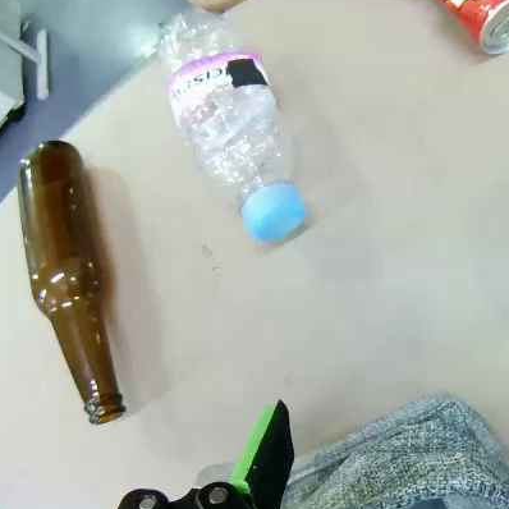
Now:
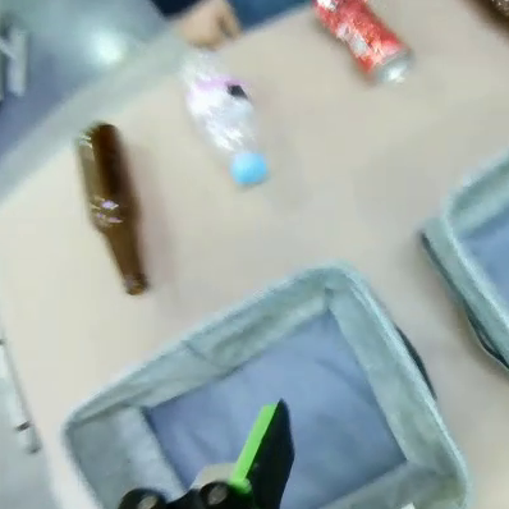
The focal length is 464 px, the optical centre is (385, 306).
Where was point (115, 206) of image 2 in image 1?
[60, 278]
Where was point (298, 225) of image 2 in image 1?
[365, 313]
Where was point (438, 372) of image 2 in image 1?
out of view
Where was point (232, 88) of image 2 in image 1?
[239, 69]
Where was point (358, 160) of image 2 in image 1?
[470, 192]
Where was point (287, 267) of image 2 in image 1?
[347, 389]
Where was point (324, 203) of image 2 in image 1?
[410, 273]
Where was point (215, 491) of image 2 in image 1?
on the gripper
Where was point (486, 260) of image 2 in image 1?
out of view
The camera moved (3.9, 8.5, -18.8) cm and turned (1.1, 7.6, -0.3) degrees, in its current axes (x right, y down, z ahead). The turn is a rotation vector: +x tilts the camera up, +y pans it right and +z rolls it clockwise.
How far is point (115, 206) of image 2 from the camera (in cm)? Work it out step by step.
Same point in image 1: (60, 278)
Lens distortion: too large to triangulate
Estimated depth ~ 39.8 cm
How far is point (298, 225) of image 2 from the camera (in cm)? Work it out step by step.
Same point in image 1: (365, 313)
Lens distortion: small
With the camera's turn undone = (365, 313) rotated by (-1.1, -7.6, 0.3) degrees = (303, 322)
Disparity in y = 322 - 225 = 97 px
Pixels from centre = 322 - 306 = 16 px
Depth = (focal length * move down - pixels from centre * move ahead) / disparity = (464 * 8.5 - 16 * (-18.8)) / 97 = (3944 - (-300.8)) / 97 = 4244.8 / 97 = 43.8 cm
